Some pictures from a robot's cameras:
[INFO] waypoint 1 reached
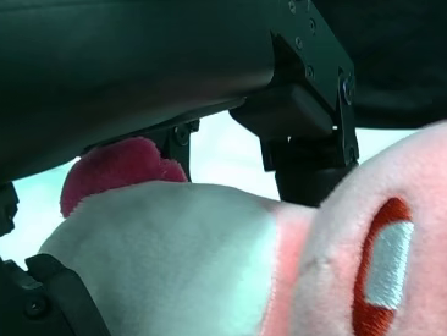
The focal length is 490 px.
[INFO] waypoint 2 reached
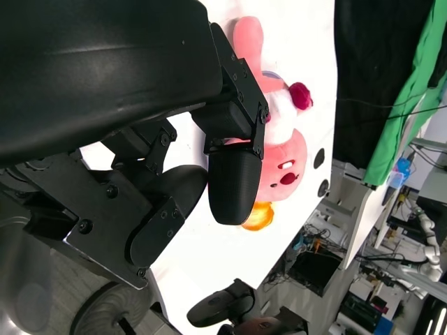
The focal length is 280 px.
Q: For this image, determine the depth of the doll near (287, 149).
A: approx. 35.2 centimetres
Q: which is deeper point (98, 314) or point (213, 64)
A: point (98, 314)
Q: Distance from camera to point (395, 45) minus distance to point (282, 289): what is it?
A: approx. -194.9 centimetres
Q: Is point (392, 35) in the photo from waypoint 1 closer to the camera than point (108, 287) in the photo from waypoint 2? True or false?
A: true
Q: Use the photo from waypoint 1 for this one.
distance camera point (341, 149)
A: approx. 13.6 centimetres
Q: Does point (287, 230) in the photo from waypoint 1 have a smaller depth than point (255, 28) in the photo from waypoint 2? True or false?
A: true
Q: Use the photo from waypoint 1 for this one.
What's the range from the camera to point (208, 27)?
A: approx. 8.2 centimetres
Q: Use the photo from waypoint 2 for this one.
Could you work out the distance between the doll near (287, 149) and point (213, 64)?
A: approx. 27.2 centimetres
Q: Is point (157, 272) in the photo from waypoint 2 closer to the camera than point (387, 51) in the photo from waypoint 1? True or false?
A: true
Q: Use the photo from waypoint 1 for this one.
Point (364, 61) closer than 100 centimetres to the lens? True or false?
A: true
